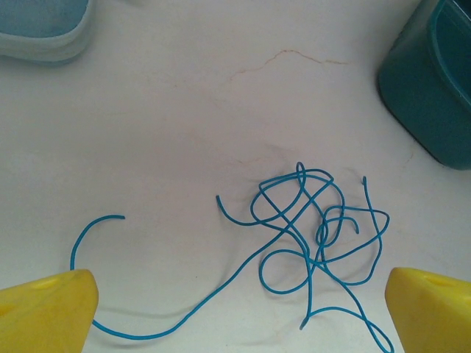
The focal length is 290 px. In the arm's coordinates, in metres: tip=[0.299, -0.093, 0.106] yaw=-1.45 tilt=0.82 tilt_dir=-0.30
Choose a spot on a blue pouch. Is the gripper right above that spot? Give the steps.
Blue pouch: pixel (41, 31)
Spot straight below the gripper: (180, 272)
Gap right in the picture ≈ -0.084 m
Gap up in the picture ≈ 0.119 m
Picture right, in the arm's axes = (cos(yaw), sin(yaw)) = (cos(-1.45), sin(-1.45)) = (0.121, -0.993)
Picture up, in the arm's axes = (-sin(yaw), cos(yaw)) = (0.993, 0.121)
Move = gap right · picture right + gap up · picture up = -0.084 · (0.121, -0.993) + 0.119 · (0.993, 0.121) = (0.108, 0.098) m
Target = tip + move = (0.299, -0.093) + (0.108, 0.098) = (0.407, 0.005) m
Length of the move = √(0.108² + 0.098²) = 0.146 m
Lined up (within 0.02 m)? 0.146 ≥ 0.02, so no
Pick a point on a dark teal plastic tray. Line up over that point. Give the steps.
Dark teal plastic tray: pixel (424, 76)
Spot straight below the gripper: (180, 272)
Gap right in the picture ≈ 0.175 m
Gap up in the picture ≈ 0.145 m
Picture right, in the arm's axes = (cos(yaw), sin(yaw)) = (cos(-1.45), sin(-1.45)) = (0.121, -0.993)
Picture up, in the arm's axes = (-sin(yaw), cos(yaw)) = (0.993, 0.121)
Move = gap right · picture right + gap up · picture up = 0.175 · (0.121, -0.993) + 0.145 · (0.993, 0.121) = (0.165, -0.156) m
Target = tip + move = (0.299, -0.093) + (0.165, -0.156) = (0.464, -0.249) m
Length of the move = √(0.165² + (-0.156)²) = 0.227 m
Already lined up (within 0.02 m)? 0.227 ≥ 0.02, so no
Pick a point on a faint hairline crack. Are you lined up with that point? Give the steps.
Faint hairline crack: pixel (285, 51)
Spot straight below the gripper: (180, 272)
Gap right in the picture ≈ 0.080 m
Gap up in the picture ≈ 0.178 m
Picture right, in the arm's axes = (cos(yaw), sin(yaw)) = (cos(-1.45), sin(-1.45)) = (0.121, -0.993)
Picture up, in the arm's axes = (-sin(yaw), cos(yaw)) = (0.993, 0.121)
Move = gap right · picture right + gap up · picture up = 0.080 · (0.121, -0.993) + 0.178 · (0.993, 0.121) = (0.186, -0.058) m
Target = tip + move = (0.299, -0.093) + (0.186, -0.058) = (0.485, -0.151) m
Length of the move = √(0.186² + (-0.058)²) = 0.195 m
Lined up (within 0.02 m)? 0.195 ≥ 0.02, so no
